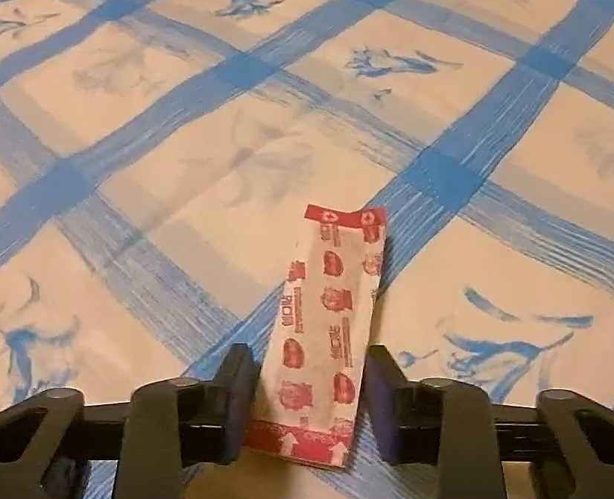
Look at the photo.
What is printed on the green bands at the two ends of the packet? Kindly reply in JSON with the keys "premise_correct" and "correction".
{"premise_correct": false, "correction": "The bands at the ends of the packet are red, not green; the lower one bears pale upward-pointing arrows and the upper one bears small pale marks."}
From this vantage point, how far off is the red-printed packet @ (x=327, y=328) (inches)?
about 5.9 inches
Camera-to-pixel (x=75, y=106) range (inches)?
about 10.1 inches
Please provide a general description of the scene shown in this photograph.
A slim paper packet with red printing lies on a cloth patterned with crossing blue bands and blue floral motifs on a pale background. The dark fingers of a gripper enter from the lower left and lower right, on either side of the packet.
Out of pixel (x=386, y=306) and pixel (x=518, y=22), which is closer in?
pixel (x=386, y=306)
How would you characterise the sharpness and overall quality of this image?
The image is somewhat soft and grainy, with little fine detail.
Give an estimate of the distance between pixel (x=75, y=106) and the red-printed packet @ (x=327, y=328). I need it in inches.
about 7.4 inches
